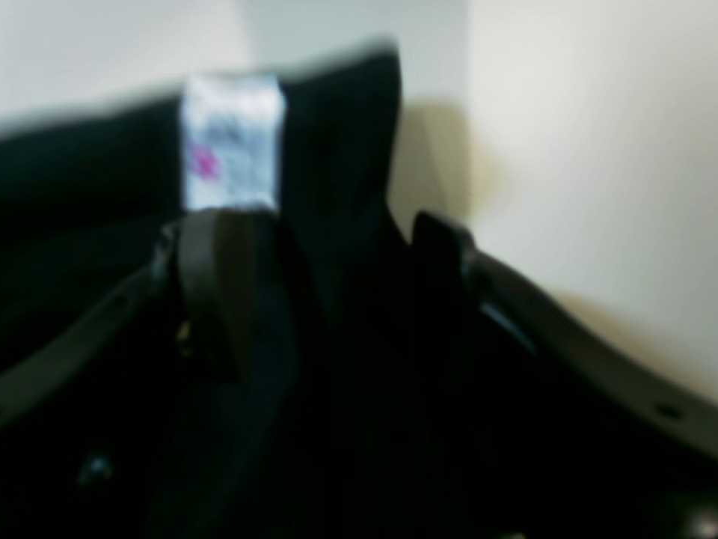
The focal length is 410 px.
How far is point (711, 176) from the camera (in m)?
0.192
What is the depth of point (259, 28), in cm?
18.9
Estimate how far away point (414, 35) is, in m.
0.195
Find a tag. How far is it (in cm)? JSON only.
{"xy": [232, 107], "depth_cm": 12.9}
